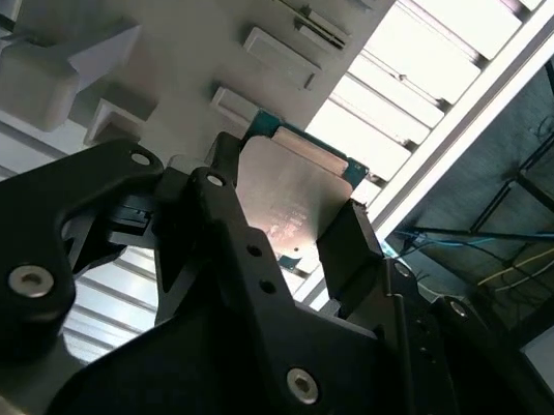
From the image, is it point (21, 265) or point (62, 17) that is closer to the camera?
point (21, 265)

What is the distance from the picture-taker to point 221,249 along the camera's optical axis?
0.276 feet

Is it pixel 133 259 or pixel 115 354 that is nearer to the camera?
pixel 115 354

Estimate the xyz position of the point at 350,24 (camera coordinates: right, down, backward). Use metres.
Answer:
(0.051, -0.128, -0.287)

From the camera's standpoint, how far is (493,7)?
0.294 meters

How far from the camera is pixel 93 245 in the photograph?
0.098 m

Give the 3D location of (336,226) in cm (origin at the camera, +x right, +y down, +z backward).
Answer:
(2.1, 0.7, -14.8)

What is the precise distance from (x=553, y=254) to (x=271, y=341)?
1.686m

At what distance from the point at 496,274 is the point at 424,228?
0.359m

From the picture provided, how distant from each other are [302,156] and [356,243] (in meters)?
0.034

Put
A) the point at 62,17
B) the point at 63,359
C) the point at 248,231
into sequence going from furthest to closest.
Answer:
the point at 62,17 > the point at 248,231 > the point at 63,359

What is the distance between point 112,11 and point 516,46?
292 mm

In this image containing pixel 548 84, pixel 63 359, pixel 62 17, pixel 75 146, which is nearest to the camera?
pixel 63 359

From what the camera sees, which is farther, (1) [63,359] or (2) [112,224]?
(2) [112,224]

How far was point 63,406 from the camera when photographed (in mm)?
52

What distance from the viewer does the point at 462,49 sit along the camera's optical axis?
0.308 m

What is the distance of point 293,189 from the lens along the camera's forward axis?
0.467ft

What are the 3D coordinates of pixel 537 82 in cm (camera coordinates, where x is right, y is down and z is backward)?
(72.1, -34.7, -114.9)

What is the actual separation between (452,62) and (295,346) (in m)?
0.307

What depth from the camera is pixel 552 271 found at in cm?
149.5

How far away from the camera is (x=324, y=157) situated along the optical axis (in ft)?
0.458

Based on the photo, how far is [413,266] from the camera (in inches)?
55.38

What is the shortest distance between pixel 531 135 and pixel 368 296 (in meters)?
1.348
